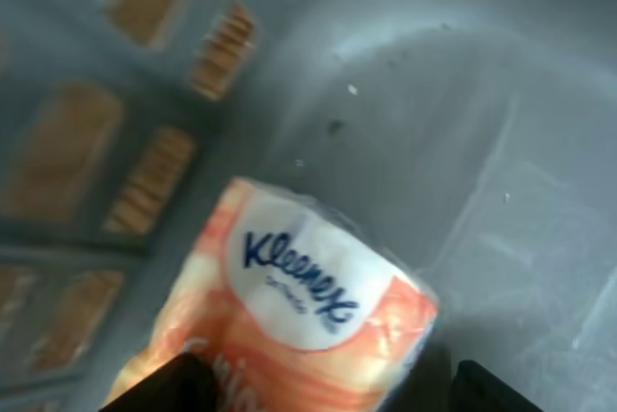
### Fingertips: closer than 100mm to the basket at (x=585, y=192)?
yes

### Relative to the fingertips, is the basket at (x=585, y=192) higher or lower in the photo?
higher

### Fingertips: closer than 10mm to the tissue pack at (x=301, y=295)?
no

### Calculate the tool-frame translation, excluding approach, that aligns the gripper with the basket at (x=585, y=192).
right 61mm, up 37mm

